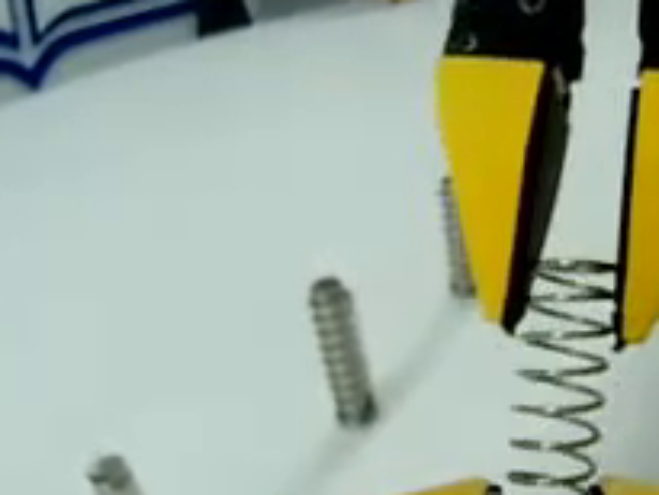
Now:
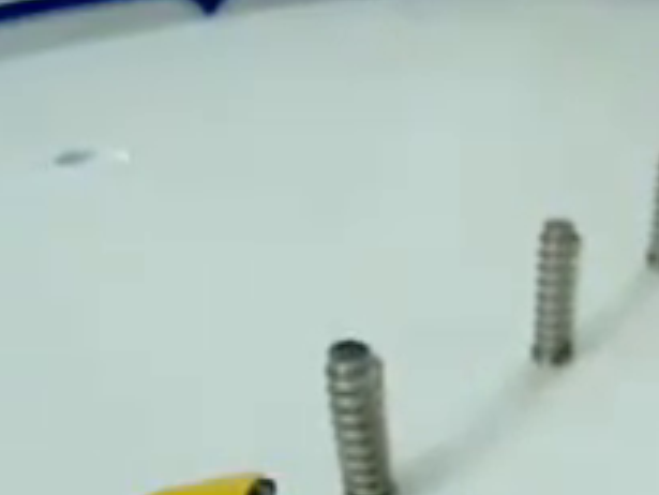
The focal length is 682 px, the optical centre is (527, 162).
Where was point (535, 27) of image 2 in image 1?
[341, 52]
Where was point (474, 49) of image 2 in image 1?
[278, 87]
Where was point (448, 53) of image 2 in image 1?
[253, 96]
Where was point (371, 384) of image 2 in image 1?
out of view
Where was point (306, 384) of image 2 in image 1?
hidden
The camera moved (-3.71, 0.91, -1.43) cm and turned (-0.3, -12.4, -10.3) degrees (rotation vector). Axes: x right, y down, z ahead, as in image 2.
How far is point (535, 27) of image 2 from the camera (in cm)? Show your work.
Match in image 1: (341, 52)
Lens distortion: too large to triangulate
Estimated depth: about 98.2 cm
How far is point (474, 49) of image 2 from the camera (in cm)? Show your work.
Match in image 1: (278, 87)
Lens distortion: too large to triangulate
Estimated depth: about 81.4 cm
